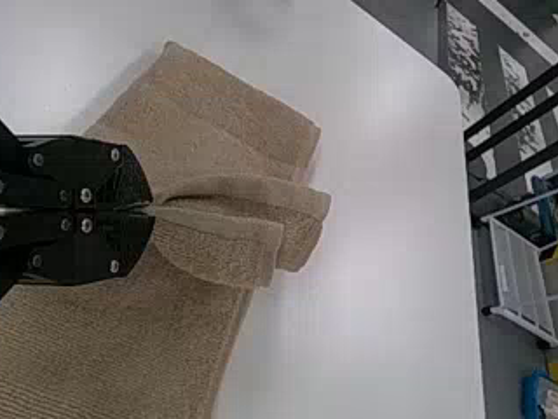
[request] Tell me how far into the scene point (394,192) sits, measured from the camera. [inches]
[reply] 17.7
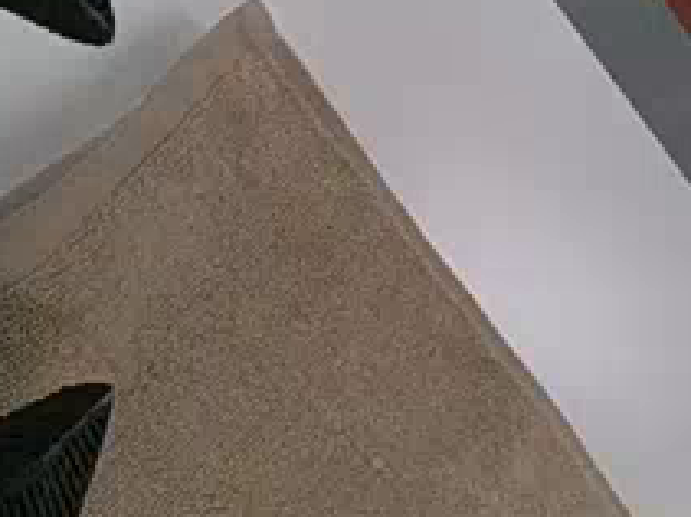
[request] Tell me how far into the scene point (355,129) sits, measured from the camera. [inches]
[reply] 11.4
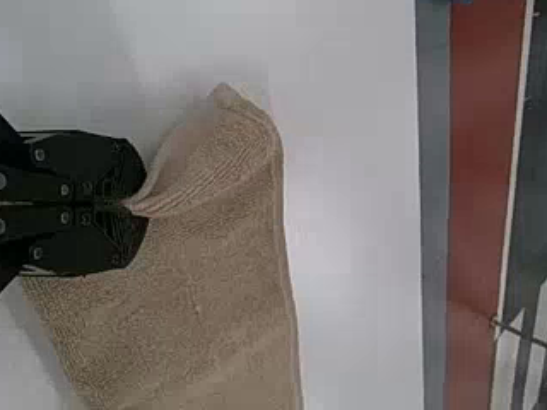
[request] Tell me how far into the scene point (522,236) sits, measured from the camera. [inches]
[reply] 118.8
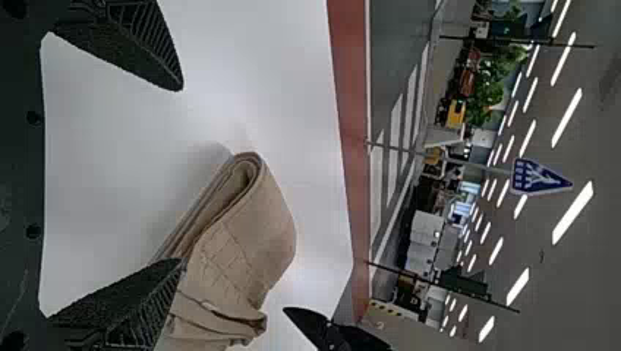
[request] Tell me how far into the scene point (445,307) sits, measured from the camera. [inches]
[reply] 347.7
